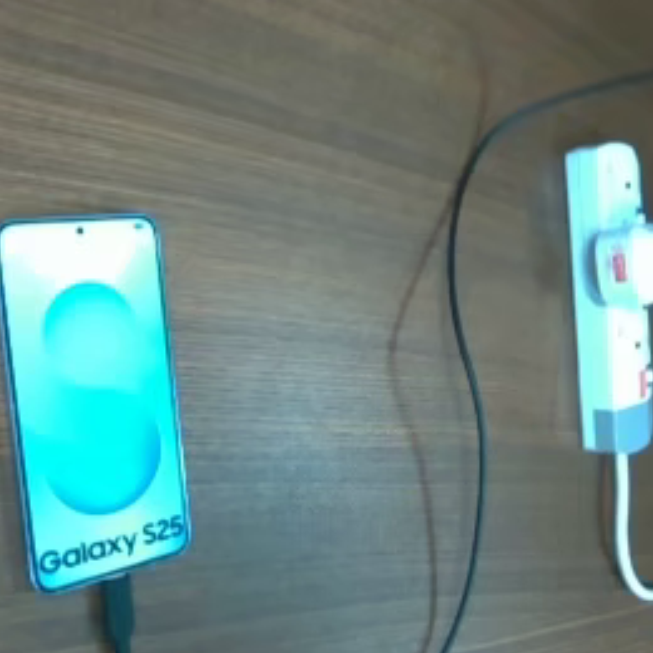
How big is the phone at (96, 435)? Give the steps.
Real size ≈ 14.5 cm
Edges: (72, 219), (112, 573)
Size in pixels = √((112 - 72)² + (573 - 219)²) = 356 px
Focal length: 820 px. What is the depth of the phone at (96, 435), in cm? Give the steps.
Depth = focal length × real size / size in pixels = 820 × 14.5 / 356 = 33.4 cm
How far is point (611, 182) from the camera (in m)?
0.535
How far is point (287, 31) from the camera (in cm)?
40.5
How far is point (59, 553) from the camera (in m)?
0.320
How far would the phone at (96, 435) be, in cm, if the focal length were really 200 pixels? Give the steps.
Depth = focal length × real size / size in pixels = 200 × 14.5 / 356 = 8.1 cm
